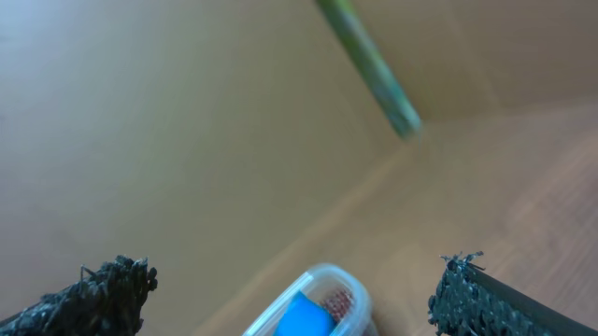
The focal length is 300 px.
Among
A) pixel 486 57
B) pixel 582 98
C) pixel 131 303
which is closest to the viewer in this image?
pixel 131 303

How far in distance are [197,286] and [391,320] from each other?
1.345 feet

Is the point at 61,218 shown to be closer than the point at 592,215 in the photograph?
No

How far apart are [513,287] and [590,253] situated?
0.066 meters

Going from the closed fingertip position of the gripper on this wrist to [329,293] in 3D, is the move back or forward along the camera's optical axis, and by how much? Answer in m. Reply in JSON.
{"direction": "forward", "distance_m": 0.269}

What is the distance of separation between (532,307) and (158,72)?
648 millimetres

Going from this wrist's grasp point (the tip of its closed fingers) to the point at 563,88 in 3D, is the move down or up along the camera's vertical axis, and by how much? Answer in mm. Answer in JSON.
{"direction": "up", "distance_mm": 150}

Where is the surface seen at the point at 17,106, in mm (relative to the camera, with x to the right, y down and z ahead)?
(-475, -102, 511)

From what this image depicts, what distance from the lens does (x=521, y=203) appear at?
34.7 centimetres

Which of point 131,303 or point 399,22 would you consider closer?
point 131,303

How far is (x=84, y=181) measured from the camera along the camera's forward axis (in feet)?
1.774

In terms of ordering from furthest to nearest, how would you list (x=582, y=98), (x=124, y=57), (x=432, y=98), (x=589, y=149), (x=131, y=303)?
(x=432, y=98)
(x=124, y=57)
(x=582, y=98)
(x=589, y=149)
(x=131, y=303)

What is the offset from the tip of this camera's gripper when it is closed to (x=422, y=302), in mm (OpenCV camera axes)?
(137, 113, 231)

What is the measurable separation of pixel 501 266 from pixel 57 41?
743 mm

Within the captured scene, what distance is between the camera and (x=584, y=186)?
1.029ft

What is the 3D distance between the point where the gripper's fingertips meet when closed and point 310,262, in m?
0.467

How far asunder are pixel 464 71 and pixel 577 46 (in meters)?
0.176

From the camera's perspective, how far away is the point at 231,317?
0.562m

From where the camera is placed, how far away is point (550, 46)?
423 mm

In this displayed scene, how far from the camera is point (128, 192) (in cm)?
56.4

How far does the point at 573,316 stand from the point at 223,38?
0.661 m

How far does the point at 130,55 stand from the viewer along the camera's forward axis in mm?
570

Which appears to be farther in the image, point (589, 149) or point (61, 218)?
point (61, 218)

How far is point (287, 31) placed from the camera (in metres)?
0.676

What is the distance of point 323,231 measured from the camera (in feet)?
2.008

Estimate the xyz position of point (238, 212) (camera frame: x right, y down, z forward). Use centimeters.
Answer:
(-11.9, 9.5, 62.9)

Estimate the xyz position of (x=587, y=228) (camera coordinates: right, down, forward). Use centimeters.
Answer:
(26.9, 5.7, 27.7)
